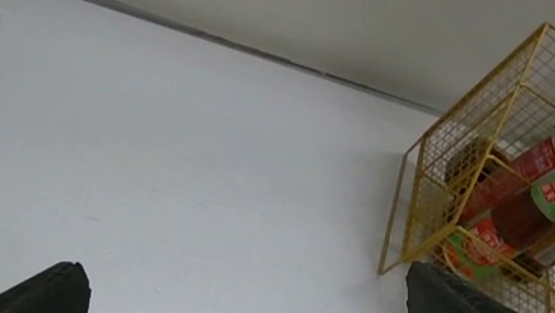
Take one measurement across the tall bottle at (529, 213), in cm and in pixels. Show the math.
Real span ≈ 4.6 cm
Endpoints: (515, 193), (544, 234)
Span in pixels = √((544 − 515)² + (234 − 193)²) = 50 px
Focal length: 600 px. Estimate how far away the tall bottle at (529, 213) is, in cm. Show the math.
Distance = focal length × real span / span in pixels = 600 × 4.6 / 50 = 55.2 cm
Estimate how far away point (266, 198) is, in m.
0.619
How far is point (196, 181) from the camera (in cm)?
58.4
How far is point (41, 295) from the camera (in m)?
0.117
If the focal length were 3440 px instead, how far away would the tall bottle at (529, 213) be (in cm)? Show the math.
Distance = focal length × real span / span in pixels = 3440 × 4.6 / 50 = 316.5 cm
